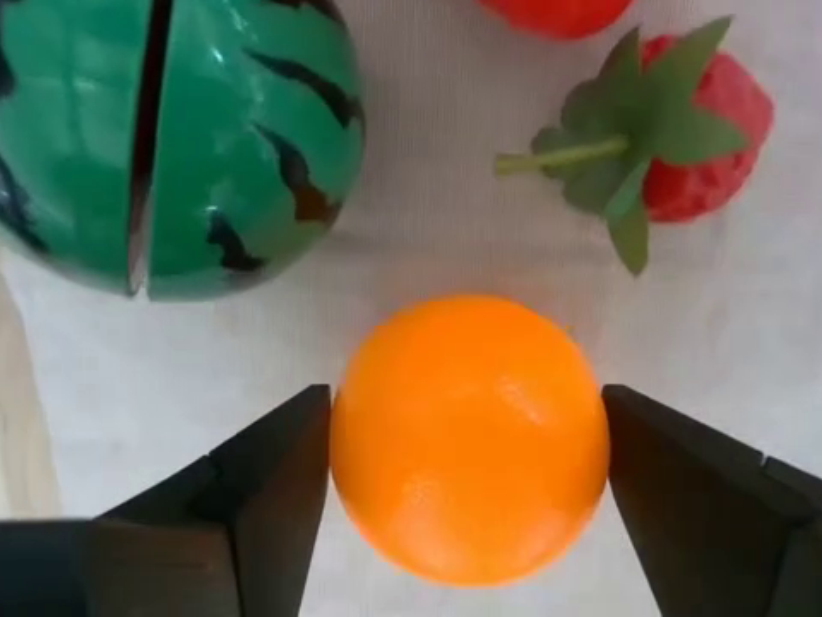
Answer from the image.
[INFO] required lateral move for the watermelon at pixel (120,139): left
